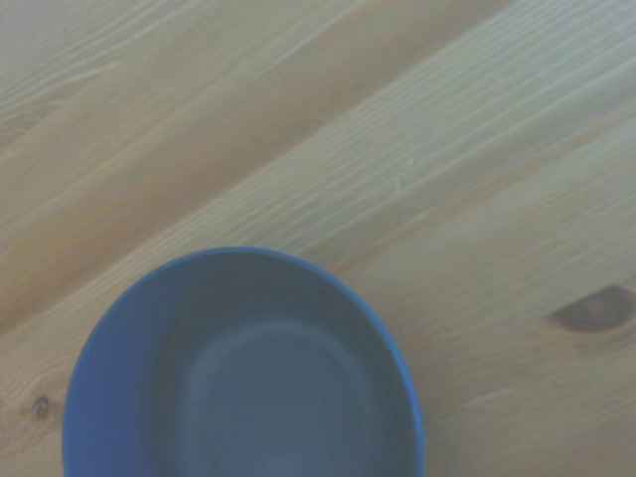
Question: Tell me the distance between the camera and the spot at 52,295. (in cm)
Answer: 29.7 cm

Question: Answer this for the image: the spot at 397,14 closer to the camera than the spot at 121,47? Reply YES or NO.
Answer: YES

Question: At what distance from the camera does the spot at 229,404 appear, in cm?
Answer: 25.3 cm

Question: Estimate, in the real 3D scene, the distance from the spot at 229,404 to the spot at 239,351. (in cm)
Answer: 2.2 cm

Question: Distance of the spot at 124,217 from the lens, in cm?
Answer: 28.9 cm

